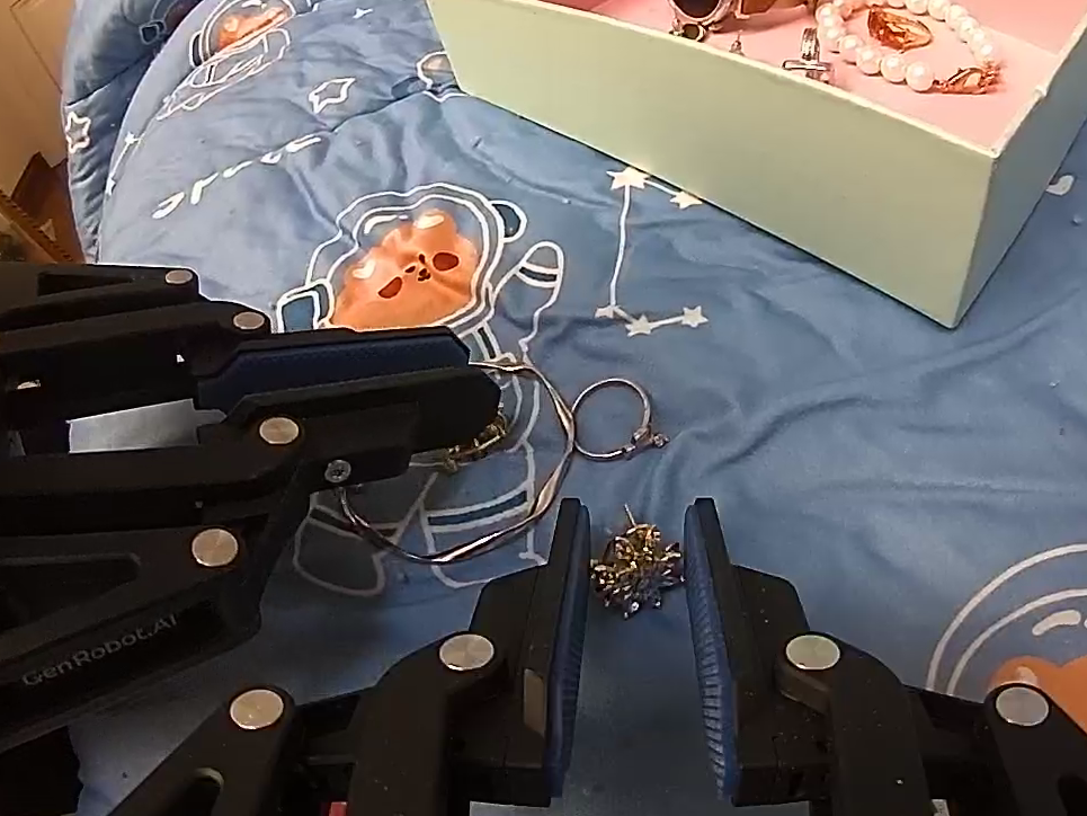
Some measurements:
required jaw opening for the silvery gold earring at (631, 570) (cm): 1.4
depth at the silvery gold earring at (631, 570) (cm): 12.5
